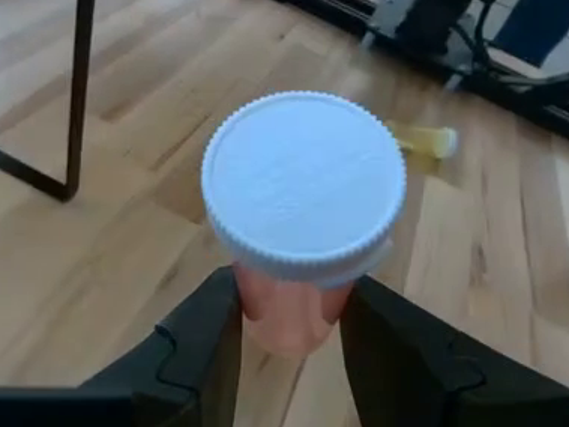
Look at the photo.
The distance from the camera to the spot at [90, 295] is 23.0 cm.
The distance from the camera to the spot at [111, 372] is 6.1 cm.
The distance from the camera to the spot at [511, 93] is 54.7 cm.
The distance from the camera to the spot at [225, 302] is 8.5 cm.
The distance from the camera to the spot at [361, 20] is 54.7 cm.
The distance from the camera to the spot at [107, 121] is 31.9 cm.
